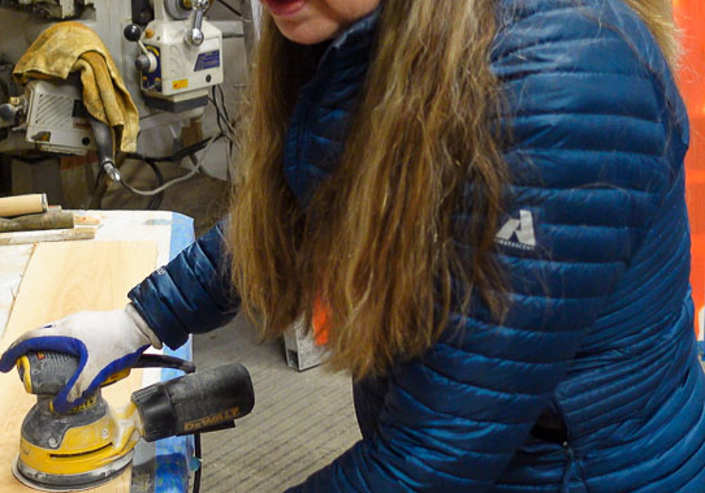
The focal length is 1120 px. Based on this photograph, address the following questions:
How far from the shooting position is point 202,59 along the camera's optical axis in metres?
2.61

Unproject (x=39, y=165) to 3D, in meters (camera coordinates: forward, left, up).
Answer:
(3.06, 0.87, 0.22)

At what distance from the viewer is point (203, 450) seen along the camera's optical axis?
8.05ft

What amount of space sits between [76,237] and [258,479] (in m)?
0.88

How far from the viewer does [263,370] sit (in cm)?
281

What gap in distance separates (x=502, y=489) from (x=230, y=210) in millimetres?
375

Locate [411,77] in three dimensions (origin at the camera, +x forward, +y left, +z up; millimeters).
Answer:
(806, -42, 122)

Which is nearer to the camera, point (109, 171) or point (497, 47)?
point (497, 47)

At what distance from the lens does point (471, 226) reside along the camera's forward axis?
796 mm

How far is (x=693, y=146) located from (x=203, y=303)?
1.75m

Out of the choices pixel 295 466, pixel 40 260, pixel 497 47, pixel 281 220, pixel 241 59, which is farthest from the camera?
pixel 241 59

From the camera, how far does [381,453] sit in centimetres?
86

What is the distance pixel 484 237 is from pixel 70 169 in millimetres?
2455

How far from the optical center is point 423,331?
815 millimetres

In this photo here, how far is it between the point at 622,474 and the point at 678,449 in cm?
7

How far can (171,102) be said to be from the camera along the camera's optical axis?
261 cm

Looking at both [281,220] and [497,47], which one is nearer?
[497,47]

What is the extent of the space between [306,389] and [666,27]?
6.22 feet

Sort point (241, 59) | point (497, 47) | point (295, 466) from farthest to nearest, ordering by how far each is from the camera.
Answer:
point (241, 59) > point (295, 466) > point (497, 47)

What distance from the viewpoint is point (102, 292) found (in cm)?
149

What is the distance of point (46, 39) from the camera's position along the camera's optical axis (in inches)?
94.4

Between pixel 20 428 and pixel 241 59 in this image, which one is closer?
pixel 20 428

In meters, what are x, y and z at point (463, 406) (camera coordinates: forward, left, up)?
(0.82, -0.08, -0.12)
